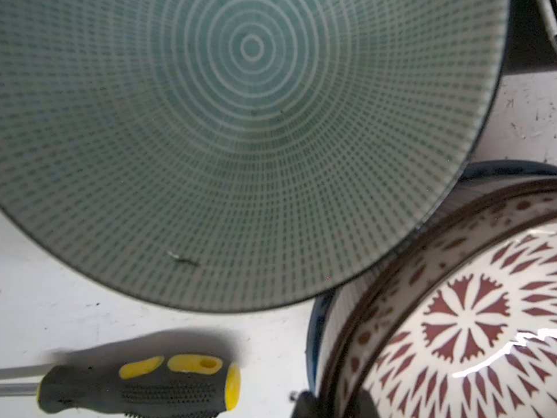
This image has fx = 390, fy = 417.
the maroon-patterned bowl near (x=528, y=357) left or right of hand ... Right.
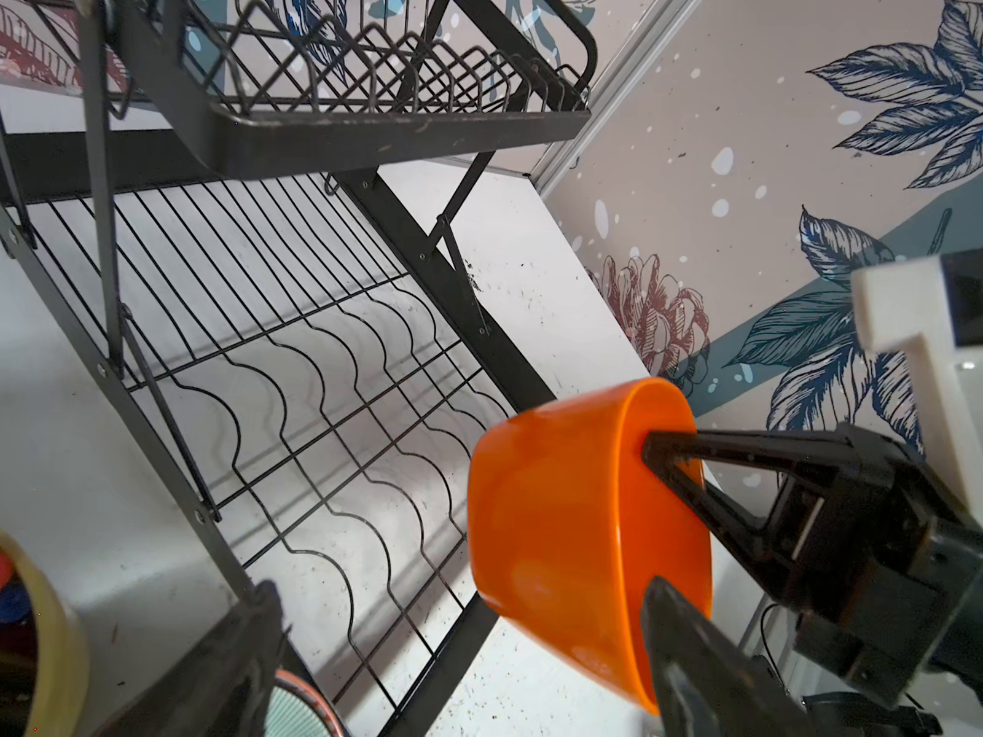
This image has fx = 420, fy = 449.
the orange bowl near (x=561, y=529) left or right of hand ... Right.
